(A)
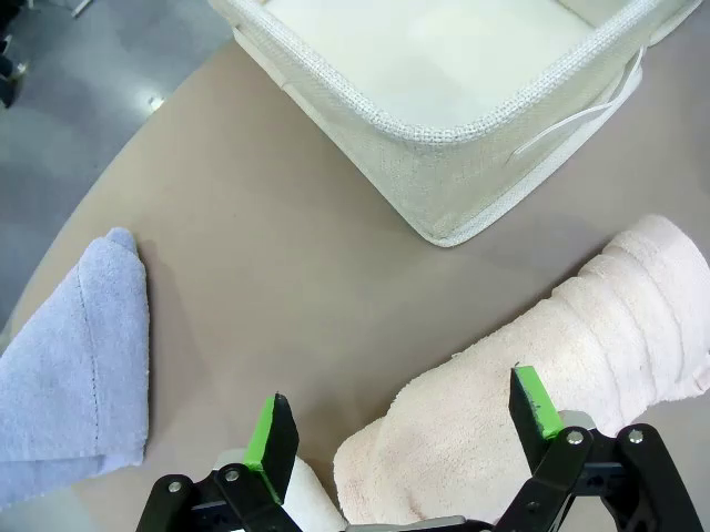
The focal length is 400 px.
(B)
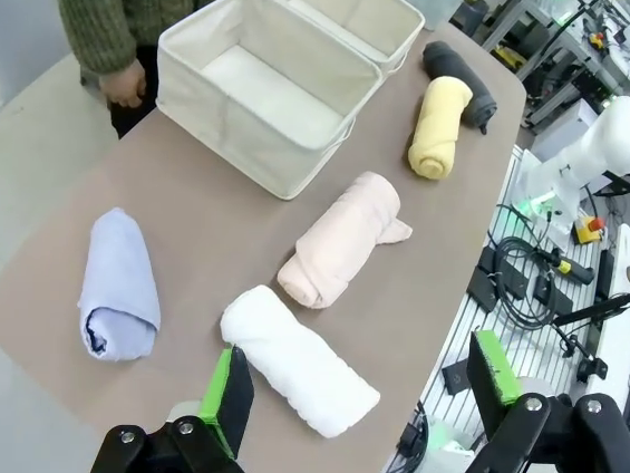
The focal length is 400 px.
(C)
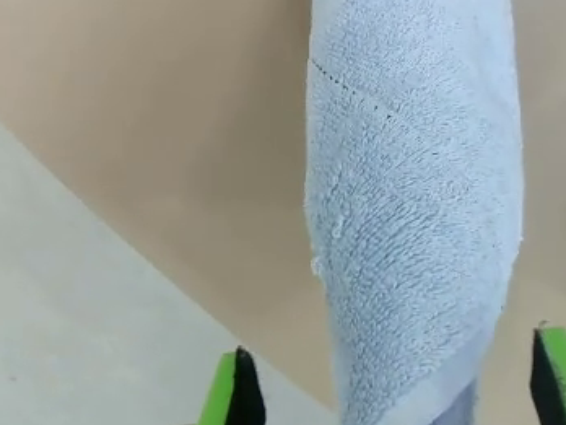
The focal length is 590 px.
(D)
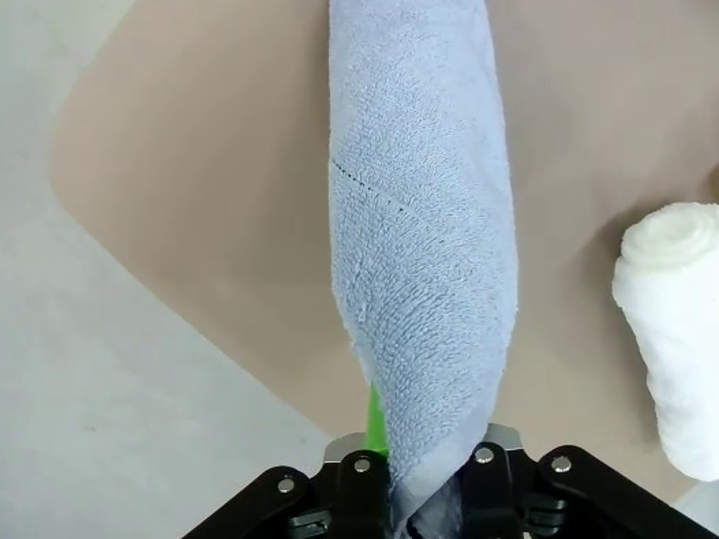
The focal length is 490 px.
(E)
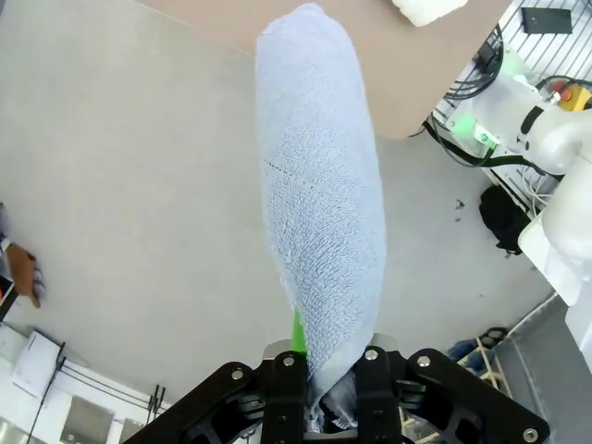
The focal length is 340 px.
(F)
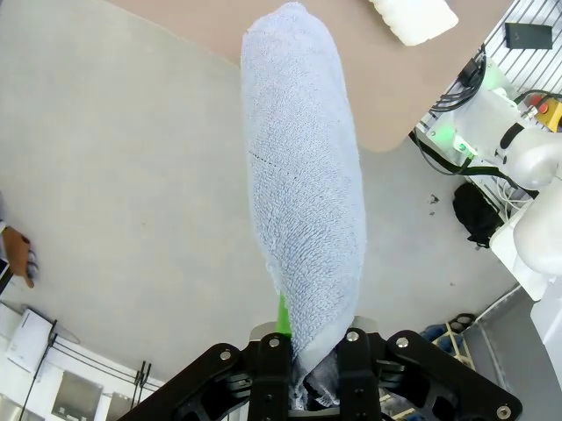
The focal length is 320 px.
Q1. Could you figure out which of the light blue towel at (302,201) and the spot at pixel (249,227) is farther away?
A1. spot at pixel (249,227)

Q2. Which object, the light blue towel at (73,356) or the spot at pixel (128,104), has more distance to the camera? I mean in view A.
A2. spot at pixel (128,104)

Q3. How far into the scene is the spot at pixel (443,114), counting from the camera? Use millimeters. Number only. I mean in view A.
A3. 250

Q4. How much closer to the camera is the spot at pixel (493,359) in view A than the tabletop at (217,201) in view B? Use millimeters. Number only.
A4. 404

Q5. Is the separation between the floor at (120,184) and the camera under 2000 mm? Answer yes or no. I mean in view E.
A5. Yes

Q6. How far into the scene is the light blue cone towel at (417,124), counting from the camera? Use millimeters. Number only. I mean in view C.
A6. 138

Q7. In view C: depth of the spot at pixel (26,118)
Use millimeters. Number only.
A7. 288

